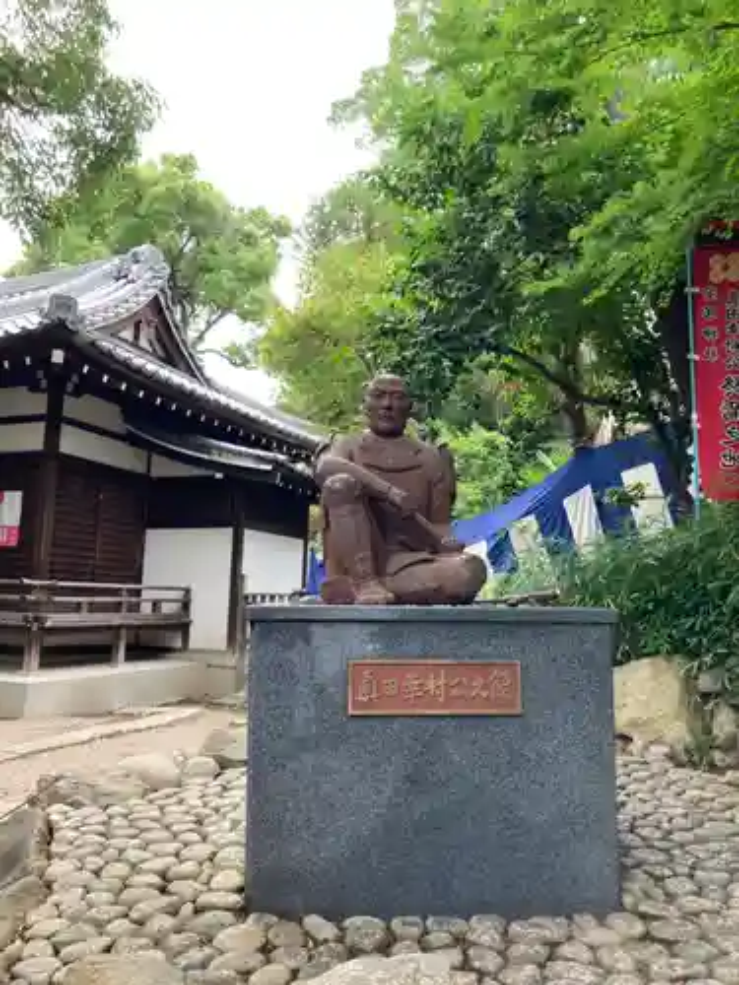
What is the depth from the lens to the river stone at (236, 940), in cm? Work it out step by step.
Edge pixels: (213, 940), (266, 939)
True span parallel to the image plane: about 19.0 cm
Span in pixels = sqrt((266 - 213)^2 + (940 - 939)^2) = 53 px
Focal length: about 810 px
Distance = focal length * true span / span in pixels = 810 * 19.0 / 53 = 290.4 cm
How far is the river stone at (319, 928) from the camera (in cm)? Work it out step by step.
Edge pixels: (301, 920), (338, 938)
True span parallel to the image plane: about 15.4 cm
Span in pixels = sqrt((338 - 301)^2 + (938 - 920)^2) = 41 px
Distance = focal length * true span / span in pixels = 810 * 15.4 / 41 = 304.2 cm
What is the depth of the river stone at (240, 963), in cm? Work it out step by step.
Edge pixels: (210, 963), (264, 964)
True span parallel to the image plane: about 18.1 cm
Span in pixels = sqrt((264 - 210)^2 + (964 - 963)^2) = 54 px
Distance = focal length * true span / span in pixels = 810 * 18.1 / 54 = 271.5 cm
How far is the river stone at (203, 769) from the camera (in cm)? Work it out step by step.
Edge pixels: (182, 769), (220, 769)
True span parallel to the image plane: about 24.1 cm
Span in pixels = 220 - 182 = 38 px
Distance = focal length * true span / span in pixels = 810 * 24.1 / 38 = 513.7 cm
